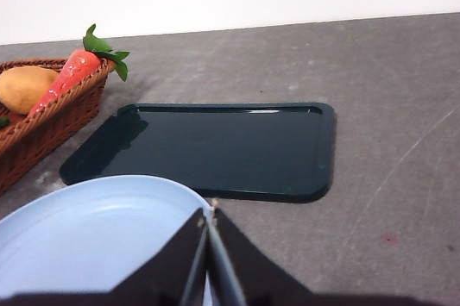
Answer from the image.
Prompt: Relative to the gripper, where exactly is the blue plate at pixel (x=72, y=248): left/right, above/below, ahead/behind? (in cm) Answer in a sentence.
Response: To touch the blue plate at pixel (x=72, y=248), the robot must shift its gripper 10.4 cm to the left, 11.2 cm down and 14.6 cm forward.

